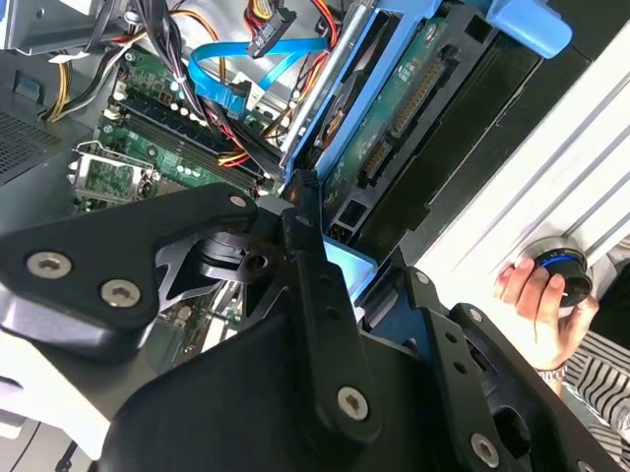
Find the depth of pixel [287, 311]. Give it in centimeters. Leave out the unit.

8.6

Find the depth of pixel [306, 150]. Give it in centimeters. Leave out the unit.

18.7

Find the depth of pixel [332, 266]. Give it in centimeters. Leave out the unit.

9.6

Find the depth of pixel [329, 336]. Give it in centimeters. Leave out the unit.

7.4

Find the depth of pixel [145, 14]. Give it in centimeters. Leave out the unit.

23.9

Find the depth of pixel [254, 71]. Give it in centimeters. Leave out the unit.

34.9

